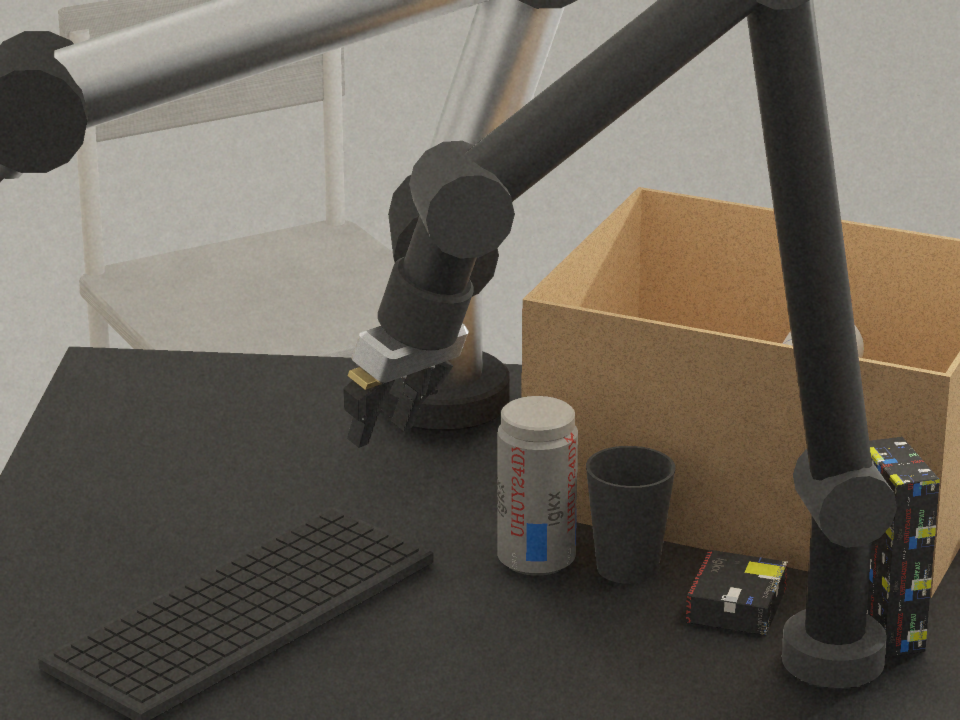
1. I need to know: is the cup located at (629, 510) over 1 meter from the camera?
1: Yes 2: No
1: Yes
2. Between the surface at (446, 68) and the box located at (904, 548), how far is it?
1: 3.81 meters 2: 1.90 meters
1: 3.81 meters
3. Find how much deeper the surface at (420, 147) is than the surface at (727, 256) in this image.
1: 2.85 meters 2: 6.23 meters
1: 2.85 meters
4. Please tell me the depth of the jar located at (537, 485) as seen from the camera.
1: 4.85 meters 2: 2.41 meters
2: 2.41 meters
5. The jar located at (537, 485) from the surface at (184, 370), distance?
1: 1.06 meters 2: 1.97 meters 3: 0.31 meters 4: 0.57 meters
4: 0.57 meters
6. From where this photo was taken, how far away is the surface at (446, 68)?
1: 1.05 meters 2: 5.99 meters 3: 3.35 meters 4: 1.88 meters
2: 5.99 meters
7. Which of these is closer to the viewer: the surface at (184, 370) or the surface at (325, 592)?
1: the surface at (184, 370) 2: the surface at (325, 592)
2: the surface at (325, 592)
8. Which has the lower depth value, the surface at (645, 307) or the box located at (904, 548)?
1: the surface at (645, 307) 2: the box located at (904, 548)
2: the box located at (904, 548)
